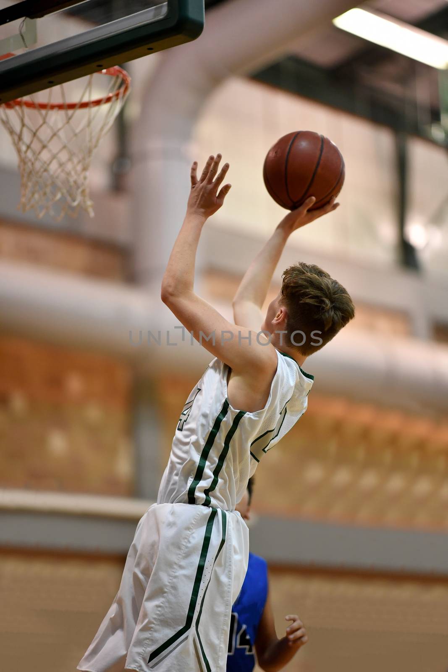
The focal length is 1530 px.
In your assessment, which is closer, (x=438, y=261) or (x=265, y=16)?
(x=265, y=16)

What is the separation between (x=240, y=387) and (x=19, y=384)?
811cm

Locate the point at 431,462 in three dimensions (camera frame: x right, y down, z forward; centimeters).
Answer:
(240, 146, 1766)

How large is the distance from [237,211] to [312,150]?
997 cm

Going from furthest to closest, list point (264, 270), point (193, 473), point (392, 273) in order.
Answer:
point (392, 273) → point (264, 270) → point (193, 473)

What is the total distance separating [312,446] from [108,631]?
1122cm

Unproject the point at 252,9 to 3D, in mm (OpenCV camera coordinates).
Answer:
(225, -2539, 11875)

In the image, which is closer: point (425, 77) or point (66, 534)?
point (66, 534)

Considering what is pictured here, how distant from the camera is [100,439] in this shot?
1341cm

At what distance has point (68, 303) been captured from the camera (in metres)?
11.7

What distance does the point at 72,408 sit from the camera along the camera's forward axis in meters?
13.2

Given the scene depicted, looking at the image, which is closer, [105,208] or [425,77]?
[105,208]

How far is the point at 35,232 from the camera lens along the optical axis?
1340 cm

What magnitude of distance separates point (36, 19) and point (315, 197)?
1299 millimetres

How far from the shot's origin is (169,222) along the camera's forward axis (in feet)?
42.3

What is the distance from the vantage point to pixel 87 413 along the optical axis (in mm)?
13375

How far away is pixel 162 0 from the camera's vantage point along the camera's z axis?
552 cm

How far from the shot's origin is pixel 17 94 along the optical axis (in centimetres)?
596

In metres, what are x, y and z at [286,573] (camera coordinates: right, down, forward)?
(0.57, 2.18, 14.04)

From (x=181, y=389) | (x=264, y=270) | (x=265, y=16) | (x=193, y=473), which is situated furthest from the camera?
(x=181, y=389)

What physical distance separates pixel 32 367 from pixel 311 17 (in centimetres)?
417

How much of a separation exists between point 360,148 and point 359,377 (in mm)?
5429

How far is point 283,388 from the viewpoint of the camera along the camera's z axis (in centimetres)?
496
